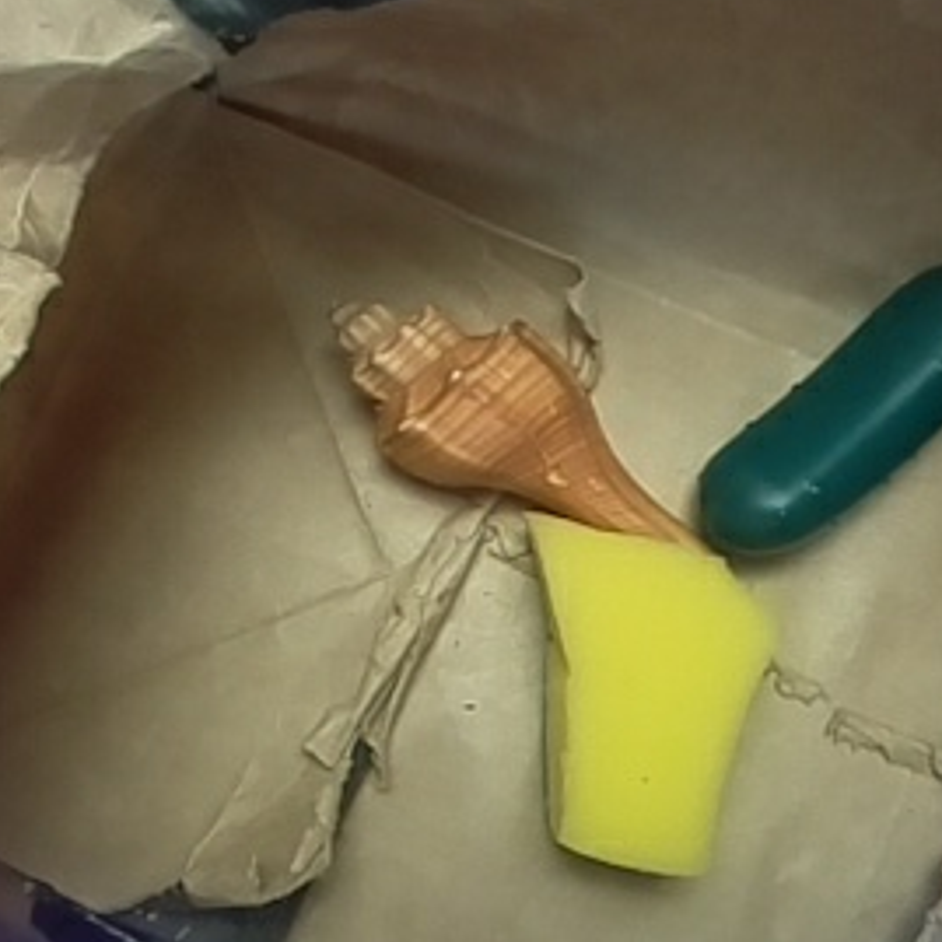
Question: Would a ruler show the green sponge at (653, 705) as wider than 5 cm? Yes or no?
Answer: no

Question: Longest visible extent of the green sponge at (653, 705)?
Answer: roughly 5.6 cm

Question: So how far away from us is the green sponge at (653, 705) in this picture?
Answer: roughly 19.2 cm

